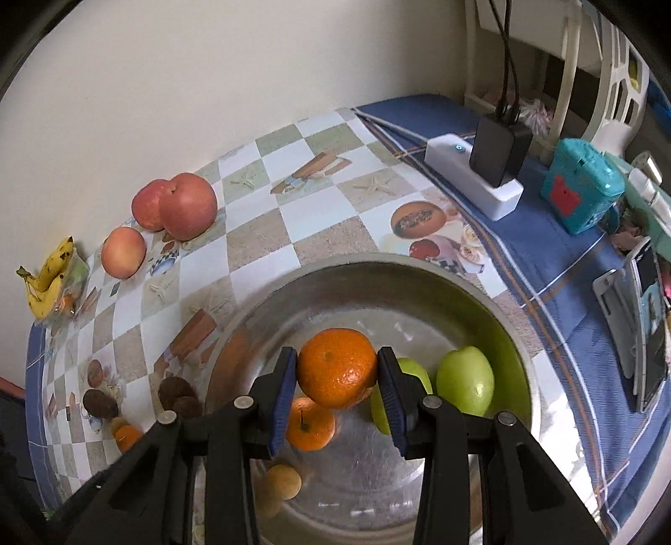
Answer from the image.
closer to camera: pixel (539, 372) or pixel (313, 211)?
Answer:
pixel (539, 372)
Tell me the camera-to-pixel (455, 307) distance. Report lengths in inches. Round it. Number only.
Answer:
7
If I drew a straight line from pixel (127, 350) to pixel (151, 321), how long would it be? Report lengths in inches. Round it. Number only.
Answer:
2
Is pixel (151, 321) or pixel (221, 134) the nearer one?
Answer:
pixel (151, 321)
